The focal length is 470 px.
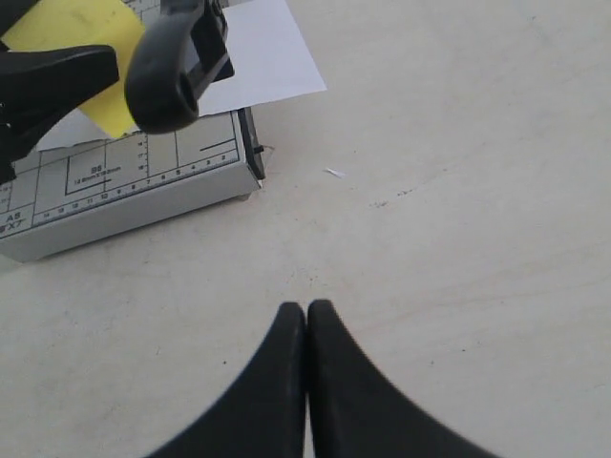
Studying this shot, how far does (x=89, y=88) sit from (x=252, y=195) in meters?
0.142

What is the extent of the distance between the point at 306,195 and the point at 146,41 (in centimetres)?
17.1

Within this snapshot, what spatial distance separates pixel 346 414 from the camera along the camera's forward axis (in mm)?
69

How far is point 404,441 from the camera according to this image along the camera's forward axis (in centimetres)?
6.1

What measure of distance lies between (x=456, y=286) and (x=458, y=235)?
31 millimetres

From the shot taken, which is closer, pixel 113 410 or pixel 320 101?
pixel 113 410

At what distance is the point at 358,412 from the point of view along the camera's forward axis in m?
0.070

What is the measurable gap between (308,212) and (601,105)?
0.629 feet

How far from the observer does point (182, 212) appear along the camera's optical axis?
0.319m

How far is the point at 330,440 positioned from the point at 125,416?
24.6cm

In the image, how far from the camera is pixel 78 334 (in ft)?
0.987

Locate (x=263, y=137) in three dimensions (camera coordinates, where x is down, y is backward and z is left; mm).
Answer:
(-52, -344, 30)

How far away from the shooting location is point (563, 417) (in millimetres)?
217

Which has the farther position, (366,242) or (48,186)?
(48,186)

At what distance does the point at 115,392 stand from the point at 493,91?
0.302 meters

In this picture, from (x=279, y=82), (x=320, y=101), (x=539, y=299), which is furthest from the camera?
(x=320, y=101)

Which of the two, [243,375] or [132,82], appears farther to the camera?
[132,82]

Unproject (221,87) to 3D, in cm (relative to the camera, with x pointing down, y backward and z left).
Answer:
(-8.3, -32.4, 5.6)

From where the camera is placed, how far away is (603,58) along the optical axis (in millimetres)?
308

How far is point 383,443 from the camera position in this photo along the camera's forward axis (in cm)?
6.1

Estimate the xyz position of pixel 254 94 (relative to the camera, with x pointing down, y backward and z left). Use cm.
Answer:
(-7.6, -31.5, 3.3)

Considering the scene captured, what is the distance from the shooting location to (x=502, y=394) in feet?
0.748

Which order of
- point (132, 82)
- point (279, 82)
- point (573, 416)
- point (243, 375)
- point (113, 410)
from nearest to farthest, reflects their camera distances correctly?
point (243, 375) < point (132, 82) < point (573, 416) < point (113, 410) < point (279, 82)
